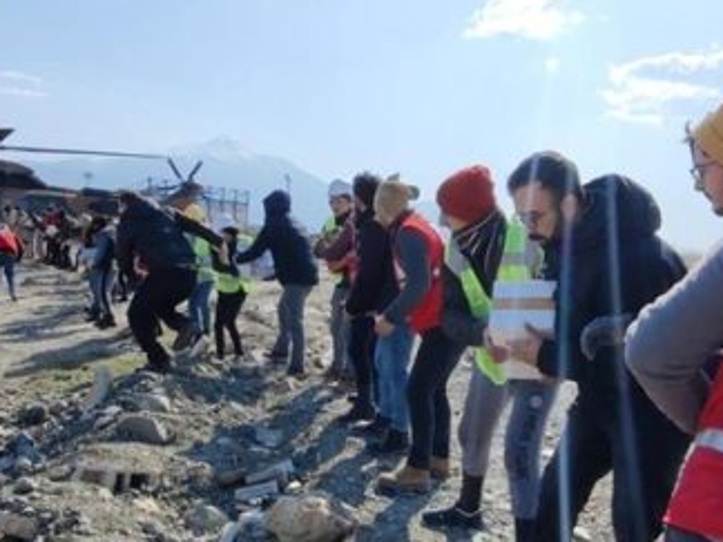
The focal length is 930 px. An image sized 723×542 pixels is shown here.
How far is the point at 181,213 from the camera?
886 cm

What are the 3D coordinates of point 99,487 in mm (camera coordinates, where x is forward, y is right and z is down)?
(5147, -1469, 1212)

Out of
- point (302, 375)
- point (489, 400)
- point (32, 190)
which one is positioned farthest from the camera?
point (32, 190)

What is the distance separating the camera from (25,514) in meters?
4.72

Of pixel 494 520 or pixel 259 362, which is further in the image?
pixel 259 362

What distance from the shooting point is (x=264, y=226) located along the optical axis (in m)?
8.73

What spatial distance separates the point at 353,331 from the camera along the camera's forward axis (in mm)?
7097

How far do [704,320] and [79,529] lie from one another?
11.8 ft

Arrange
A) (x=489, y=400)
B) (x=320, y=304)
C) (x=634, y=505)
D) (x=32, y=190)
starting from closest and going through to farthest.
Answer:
(x=634, y=505) < (x=489, y=400) < (x=320, y=304) < (x=32, y=190)

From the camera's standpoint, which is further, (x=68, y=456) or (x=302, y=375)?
(x=302, y=375)

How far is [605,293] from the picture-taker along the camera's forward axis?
10.0ft

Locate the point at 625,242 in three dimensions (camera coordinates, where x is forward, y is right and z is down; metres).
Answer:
(3.09, 0.86, -0.09)

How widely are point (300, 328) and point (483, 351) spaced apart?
16.7ft

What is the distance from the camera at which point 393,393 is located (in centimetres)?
646

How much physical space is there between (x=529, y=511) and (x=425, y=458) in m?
1.58

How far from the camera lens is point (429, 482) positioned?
5444 millimetres

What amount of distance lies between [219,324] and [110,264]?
12.7 feet

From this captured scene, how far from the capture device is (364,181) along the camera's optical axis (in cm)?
703

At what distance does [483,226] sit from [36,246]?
20.3 metres

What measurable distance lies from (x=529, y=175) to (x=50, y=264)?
20487mm

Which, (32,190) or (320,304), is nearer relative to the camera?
(320,304)

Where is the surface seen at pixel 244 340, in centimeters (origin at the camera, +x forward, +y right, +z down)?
(1132, -143, 85)

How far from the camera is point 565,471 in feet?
10.4
